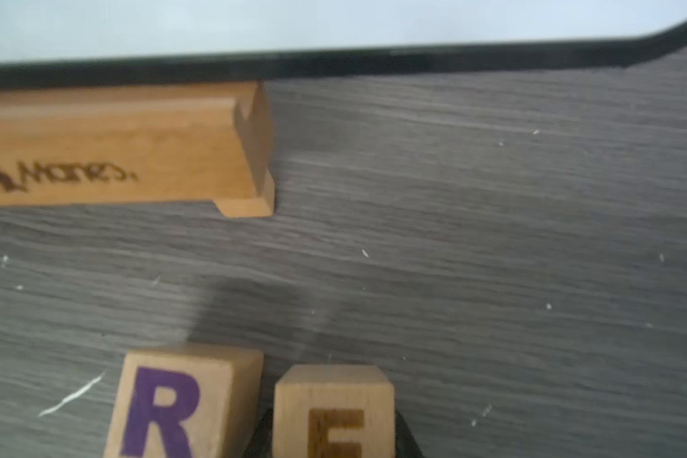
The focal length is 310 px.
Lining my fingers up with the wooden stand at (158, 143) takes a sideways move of 3.9 cm left.
